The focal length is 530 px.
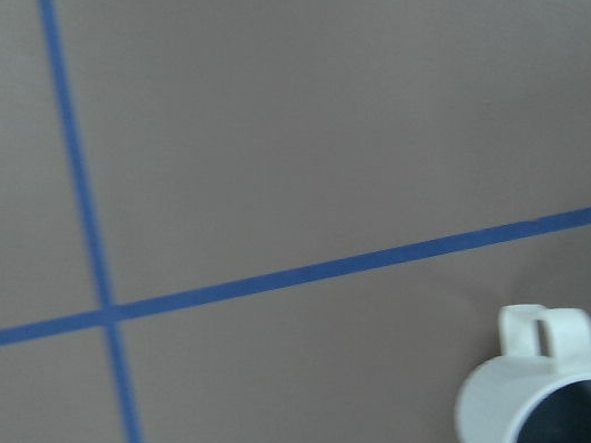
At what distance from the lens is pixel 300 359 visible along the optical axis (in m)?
0.319

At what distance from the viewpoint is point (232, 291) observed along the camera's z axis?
0.327 metres

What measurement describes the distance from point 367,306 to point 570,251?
0.126m

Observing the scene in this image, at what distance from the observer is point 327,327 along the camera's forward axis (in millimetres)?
320

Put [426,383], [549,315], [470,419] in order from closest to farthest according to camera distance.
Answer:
1. [549,315]
2. [470,419]
3. [426,383]

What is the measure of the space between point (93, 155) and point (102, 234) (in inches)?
2.00

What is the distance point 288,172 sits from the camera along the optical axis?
331 millimetres

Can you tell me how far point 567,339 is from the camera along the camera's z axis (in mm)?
241

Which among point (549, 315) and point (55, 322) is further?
point (55, 322)

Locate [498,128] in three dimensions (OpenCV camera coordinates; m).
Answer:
(0.124, -0.057, 0.324)

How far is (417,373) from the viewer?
31.3 cm

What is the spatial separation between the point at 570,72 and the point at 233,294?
0.810 ft

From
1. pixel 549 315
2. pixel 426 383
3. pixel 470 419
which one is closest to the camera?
pixel 549 315

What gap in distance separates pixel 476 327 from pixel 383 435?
85mm

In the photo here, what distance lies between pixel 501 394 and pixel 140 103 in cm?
27.1

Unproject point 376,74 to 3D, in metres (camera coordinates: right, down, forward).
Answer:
(0.050, -0.091, 0.333)

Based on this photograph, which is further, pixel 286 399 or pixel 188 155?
pixel 188 155

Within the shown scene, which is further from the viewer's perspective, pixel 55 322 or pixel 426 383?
pixel 55 322

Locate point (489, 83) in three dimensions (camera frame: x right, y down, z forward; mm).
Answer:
(119, -85, 327)

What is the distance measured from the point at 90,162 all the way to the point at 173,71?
7.8cm

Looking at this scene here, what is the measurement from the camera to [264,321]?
1.061 ft

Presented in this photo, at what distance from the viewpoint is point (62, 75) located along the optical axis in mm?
350

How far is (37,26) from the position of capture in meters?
0.354
